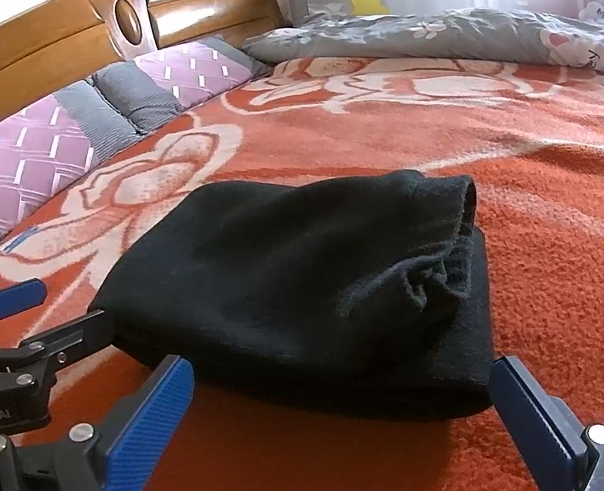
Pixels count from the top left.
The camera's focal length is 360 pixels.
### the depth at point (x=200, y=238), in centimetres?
I'd estimate 22.9 cm.

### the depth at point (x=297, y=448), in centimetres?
I'd estimate 15.9 cm.

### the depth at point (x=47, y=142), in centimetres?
I'd estimate 73.4 cm.

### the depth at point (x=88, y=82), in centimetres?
I'd estimate 89.2 cm.

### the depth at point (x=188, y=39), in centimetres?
I'd estimate 122.3 cm.

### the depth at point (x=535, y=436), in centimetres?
I'd estimate 6.7 cm.

